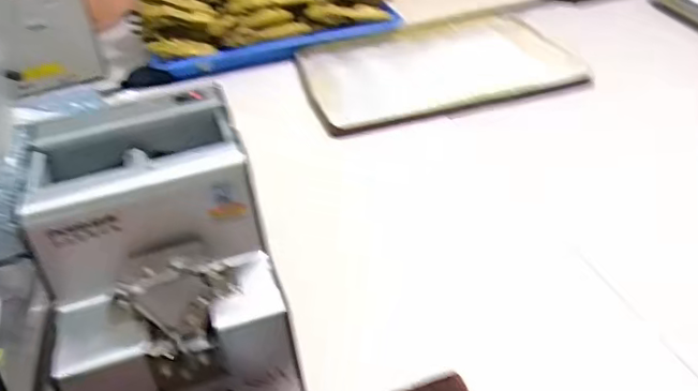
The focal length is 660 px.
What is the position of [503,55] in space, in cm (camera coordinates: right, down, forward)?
(18.5, -16.9, 78.5)

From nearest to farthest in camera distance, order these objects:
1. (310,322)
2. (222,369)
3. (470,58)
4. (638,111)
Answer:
(222,369) < (310,322) < (638,111) < (470,58)

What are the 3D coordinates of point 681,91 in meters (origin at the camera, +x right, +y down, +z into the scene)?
(0.335, -0.105, 0.657)

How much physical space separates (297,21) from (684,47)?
45.8cm

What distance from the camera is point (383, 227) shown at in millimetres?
617

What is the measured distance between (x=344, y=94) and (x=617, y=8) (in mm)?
387

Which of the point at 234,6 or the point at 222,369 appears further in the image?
the point at 234,6

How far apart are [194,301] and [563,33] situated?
63.2 cm

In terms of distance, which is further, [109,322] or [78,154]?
[78,154]

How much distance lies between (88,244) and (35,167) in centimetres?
7.6

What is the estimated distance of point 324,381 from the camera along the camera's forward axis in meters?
0.543

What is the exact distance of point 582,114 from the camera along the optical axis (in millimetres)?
674

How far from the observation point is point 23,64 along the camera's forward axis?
80.2 cm

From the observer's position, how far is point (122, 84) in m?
0.847

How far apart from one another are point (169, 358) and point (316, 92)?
453 mm

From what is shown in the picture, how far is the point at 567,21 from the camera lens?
33.14 inches

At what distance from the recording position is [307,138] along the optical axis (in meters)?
0.674

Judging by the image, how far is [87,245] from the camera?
1.223 feet

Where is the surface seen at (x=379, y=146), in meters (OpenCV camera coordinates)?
(0.031, -0.050, 0.670)

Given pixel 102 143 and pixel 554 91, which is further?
pixel 554 91

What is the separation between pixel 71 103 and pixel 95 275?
1.390ft

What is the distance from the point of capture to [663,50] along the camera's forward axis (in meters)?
0.723

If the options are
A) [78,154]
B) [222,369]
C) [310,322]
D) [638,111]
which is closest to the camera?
[222,369]
